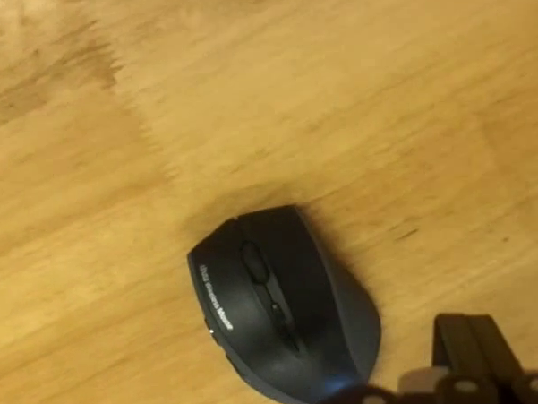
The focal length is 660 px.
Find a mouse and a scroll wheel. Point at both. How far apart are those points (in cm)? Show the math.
Mouse: pixel (286, 302), depth ≈ 28.0 cm
Scroll wheel: pixel (250, 253), depth ≈ 27.7 cm
Gap in the image plane ≈ 2.6 cm
Depth gap = 28.0 - 27.7 = 0.3 cm
Distance = sqrt(gap in the image plane^2 + depth gap^2) = sqrt(2.6^2 + 0.3^2) = 2.6 cm
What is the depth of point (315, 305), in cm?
28.4
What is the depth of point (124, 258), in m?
0.294
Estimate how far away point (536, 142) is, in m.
0.302
